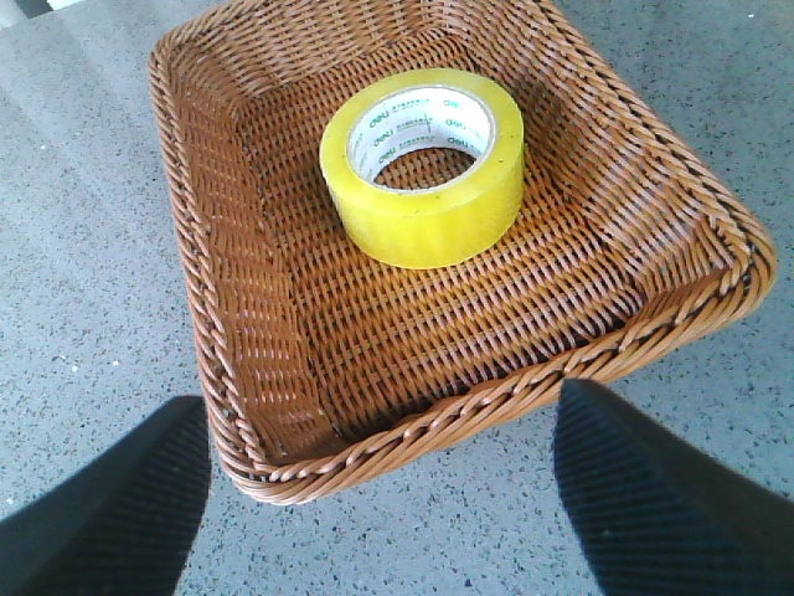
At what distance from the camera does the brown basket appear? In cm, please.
around 31.4 centimeters
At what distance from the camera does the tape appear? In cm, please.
around 30.6 centimeters
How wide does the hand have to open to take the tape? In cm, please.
around 10.7 centimeters
